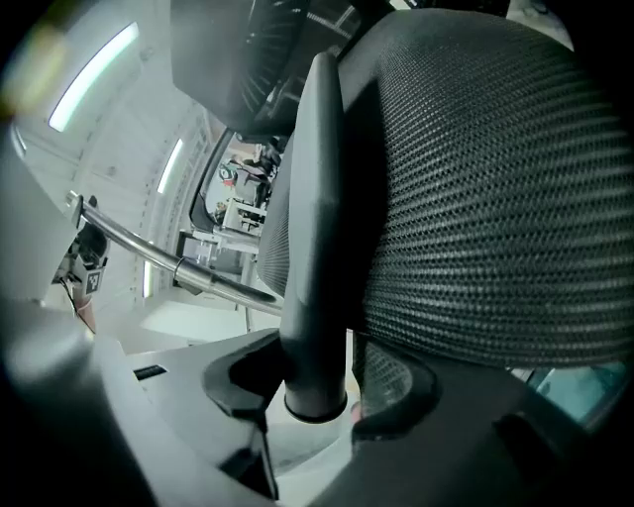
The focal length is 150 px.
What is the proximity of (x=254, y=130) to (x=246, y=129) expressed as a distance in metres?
0.024

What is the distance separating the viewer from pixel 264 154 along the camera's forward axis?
311.1 centimetres

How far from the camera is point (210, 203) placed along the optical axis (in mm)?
4362

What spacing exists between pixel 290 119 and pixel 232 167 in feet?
7.235

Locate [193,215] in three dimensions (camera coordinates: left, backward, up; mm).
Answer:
(330, -316, 111)

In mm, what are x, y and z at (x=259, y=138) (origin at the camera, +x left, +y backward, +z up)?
(999, -1971, 1960)

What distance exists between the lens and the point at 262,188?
202.5cm

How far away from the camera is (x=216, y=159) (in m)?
0.336

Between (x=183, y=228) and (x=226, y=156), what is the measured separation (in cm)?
295.7

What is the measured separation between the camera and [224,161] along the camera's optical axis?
181.9 cm

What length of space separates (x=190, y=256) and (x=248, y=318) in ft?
10.458

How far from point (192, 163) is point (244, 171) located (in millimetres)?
3801

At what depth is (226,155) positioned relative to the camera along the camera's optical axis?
14.186 feet

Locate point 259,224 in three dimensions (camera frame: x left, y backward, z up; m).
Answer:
(1.232, -2.865, 0.678)

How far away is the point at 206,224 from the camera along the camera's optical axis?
0.345 m

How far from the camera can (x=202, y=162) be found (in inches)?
154.92

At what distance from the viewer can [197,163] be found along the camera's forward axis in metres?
3.723
